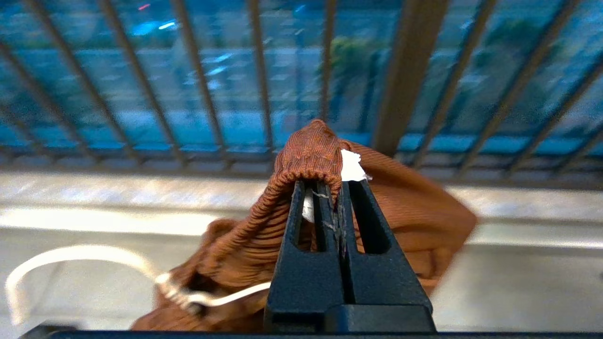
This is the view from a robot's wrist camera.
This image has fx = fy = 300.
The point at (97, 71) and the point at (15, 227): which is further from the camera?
point at (15, 227)
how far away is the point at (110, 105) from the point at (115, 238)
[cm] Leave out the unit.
58.4
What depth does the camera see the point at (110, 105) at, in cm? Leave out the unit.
74.6
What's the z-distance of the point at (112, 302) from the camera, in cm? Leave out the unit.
97.4
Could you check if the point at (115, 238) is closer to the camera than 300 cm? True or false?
true
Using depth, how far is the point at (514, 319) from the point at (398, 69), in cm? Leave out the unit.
90.1
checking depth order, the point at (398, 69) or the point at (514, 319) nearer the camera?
point at (398, 69)
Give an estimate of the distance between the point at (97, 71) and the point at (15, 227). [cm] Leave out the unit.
87.1
